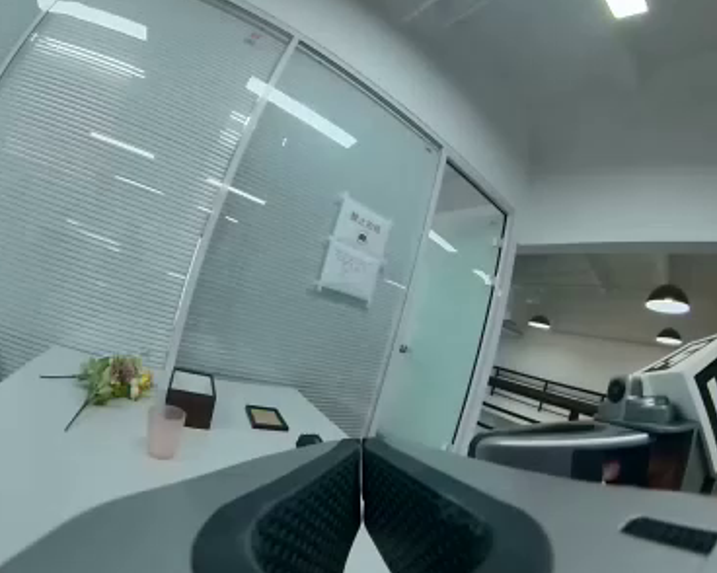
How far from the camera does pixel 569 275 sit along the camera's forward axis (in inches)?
161.81

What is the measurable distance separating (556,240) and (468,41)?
176.7 cm

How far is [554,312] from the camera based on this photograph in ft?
14.597

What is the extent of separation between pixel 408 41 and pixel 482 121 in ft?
2.864

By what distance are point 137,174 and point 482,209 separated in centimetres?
227.4

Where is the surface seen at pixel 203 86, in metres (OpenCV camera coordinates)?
(-0.652, -0.854, 1.036)

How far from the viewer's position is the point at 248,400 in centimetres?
98.7

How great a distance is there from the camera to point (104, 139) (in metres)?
0.841

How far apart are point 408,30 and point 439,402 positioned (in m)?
2.677

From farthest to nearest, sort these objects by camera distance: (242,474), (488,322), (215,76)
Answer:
(488,322) → (215,76) → (242,474)

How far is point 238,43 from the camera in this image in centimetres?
109.8

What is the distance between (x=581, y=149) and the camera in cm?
225.1

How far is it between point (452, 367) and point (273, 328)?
1392mm

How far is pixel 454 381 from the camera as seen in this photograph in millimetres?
2079

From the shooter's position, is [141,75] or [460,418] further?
[460,418]

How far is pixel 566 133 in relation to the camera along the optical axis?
2293 millimetres

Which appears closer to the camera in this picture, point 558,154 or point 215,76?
point 215,76

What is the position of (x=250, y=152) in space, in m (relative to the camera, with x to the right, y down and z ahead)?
(-0.466, -0.582, 1.179)

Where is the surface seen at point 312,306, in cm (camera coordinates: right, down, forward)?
(-21.6, 9.6, 137.3)

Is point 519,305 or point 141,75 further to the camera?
point 519,305

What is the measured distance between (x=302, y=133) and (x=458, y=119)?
1.307 metres

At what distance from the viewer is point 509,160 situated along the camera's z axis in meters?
2.392

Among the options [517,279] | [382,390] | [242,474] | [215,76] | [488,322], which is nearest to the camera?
[242,474]
